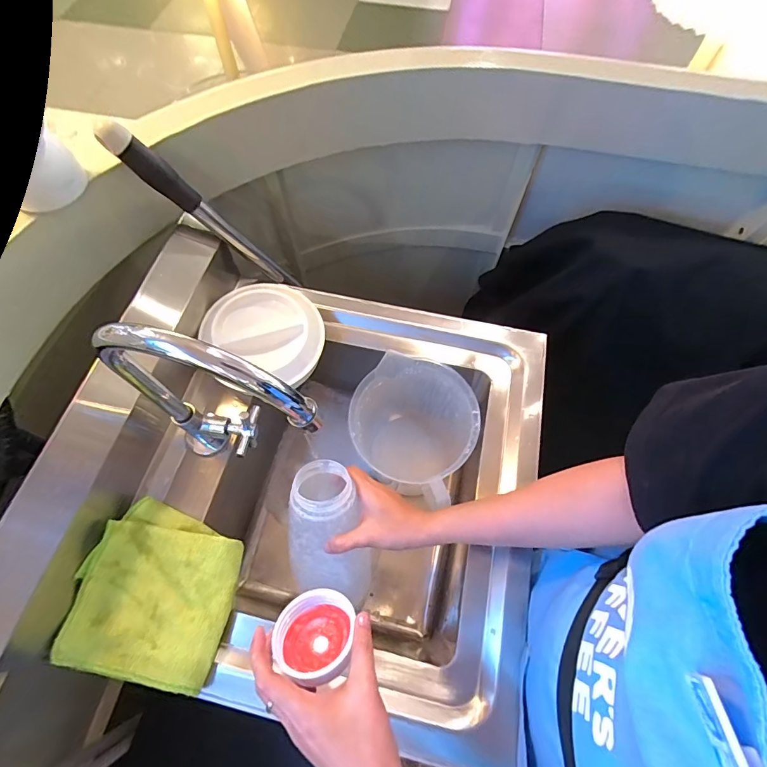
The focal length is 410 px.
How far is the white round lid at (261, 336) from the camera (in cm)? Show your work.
Edges: (211, 306), (318, 361)
Real span across the view ≈ 15.7 cm
Apparent span = √((318 - 211)² + (361 - 306)²) = 120 px
Distance = focal length · real span / apparent span = 410 · 15.7 / 120 = 53.6 cm
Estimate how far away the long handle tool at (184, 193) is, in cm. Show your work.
Edges: (100, 124), (296, 286)
Real span across the view ≈ 32.0 cm
Apparent span = √((296 - 100)² + (286 - 124)²) = 254 px
Distance = focal length · real span / apparent span = 410 · 32.0 / 254 = 51.7 cm
